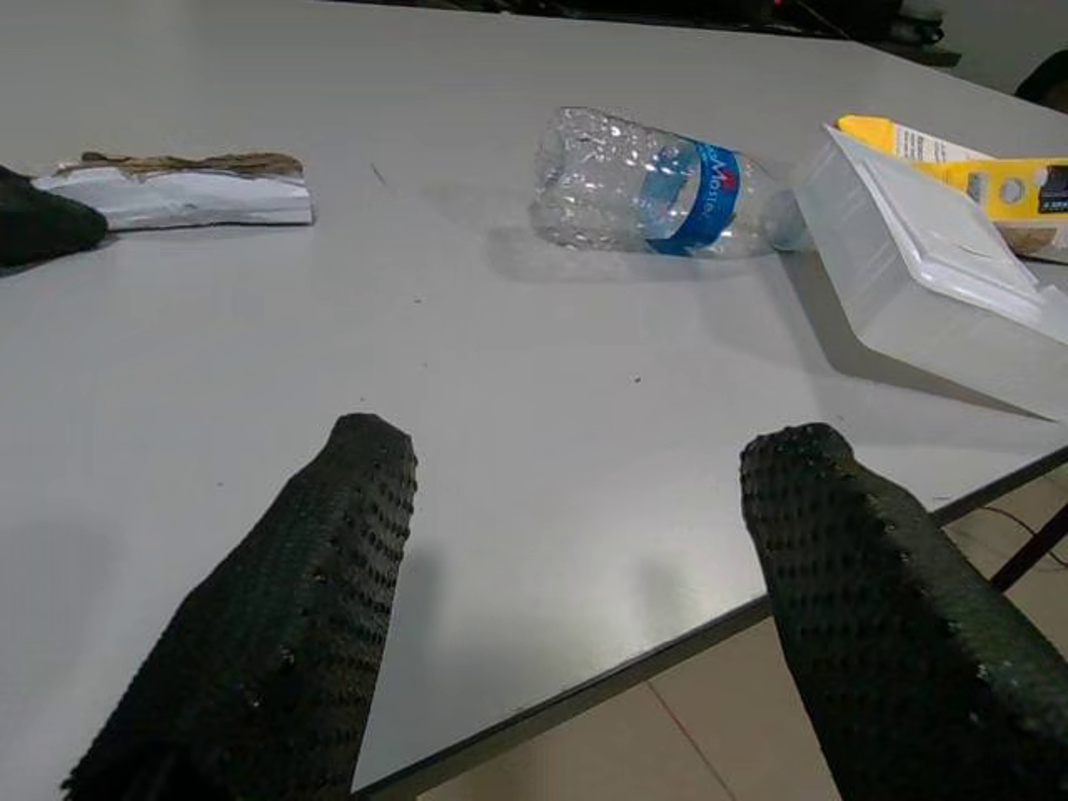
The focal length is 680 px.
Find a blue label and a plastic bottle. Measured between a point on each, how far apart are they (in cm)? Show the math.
Blue label: at (710, 216), depth: about 31.4 cm
Plastic bottle: at (624, 184), depth: about 30.5 cm
Gap in the image plane: about 4.2 cm
Depth gap = 31.4 - 30.5 = 0.9 cm
Total distance = sqrt(gap in the image plane^2 + depth gap^2) = sqrt(4.2^2 + 0.9^2) = 4.3 cm
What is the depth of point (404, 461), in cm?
10.0
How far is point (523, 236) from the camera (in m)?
0.320
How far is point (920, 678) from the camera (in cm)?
6.2
